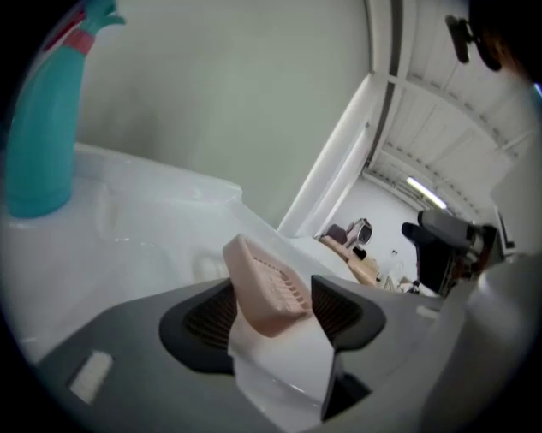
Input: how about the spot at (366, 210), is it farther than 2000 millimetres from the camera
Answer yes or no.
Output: yes
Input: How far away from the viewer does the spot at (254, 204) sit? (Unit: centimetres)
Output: 71.6 centimetres
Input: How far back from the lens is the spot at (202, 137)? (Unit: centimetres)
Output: 31.6 centimetres
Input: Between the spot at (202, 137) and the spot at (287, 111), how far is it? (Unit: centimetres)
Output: 39.6 centimetres
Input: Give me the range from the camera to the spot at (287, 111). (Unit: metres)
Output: 0.479 metres
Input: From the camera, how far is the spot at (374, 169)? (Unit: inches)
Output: 127.7 inches
